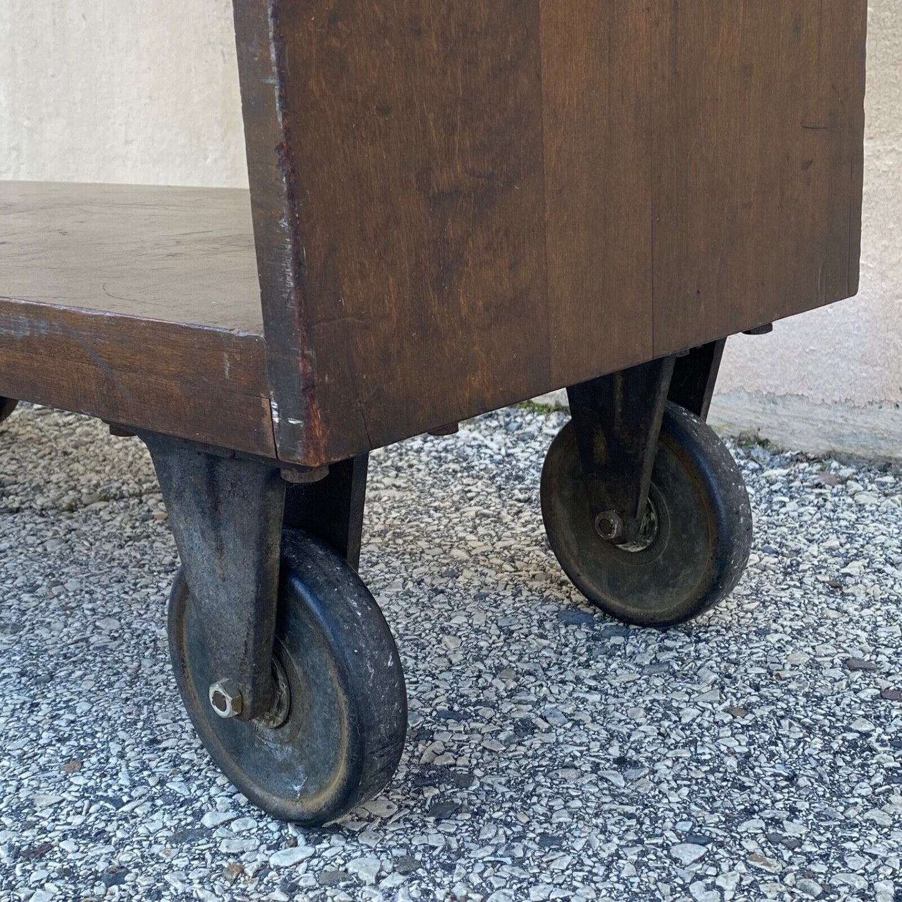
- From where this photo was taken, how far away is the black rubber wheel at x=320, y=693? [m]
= 0.919
